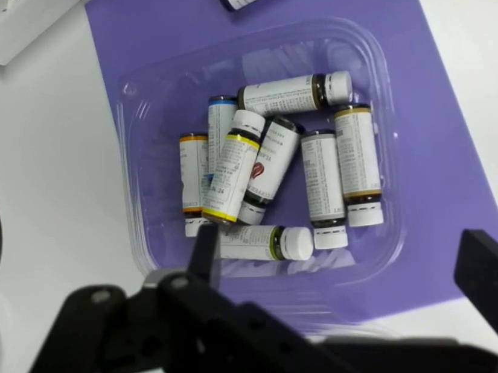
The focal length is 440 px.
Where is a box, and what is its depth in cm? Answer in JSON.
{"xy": [166, 99], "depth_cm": 36.8}
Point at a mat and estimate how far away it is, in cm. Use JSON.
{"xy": [440, 172], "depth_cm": 28.4}
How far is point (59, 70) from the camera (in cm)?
42.1
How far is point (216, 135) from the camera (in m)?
0.32
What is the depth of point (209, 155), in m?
0.33
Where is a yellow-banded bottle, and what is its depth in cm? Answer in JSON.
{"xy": [232, 181], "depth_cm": 29.7}
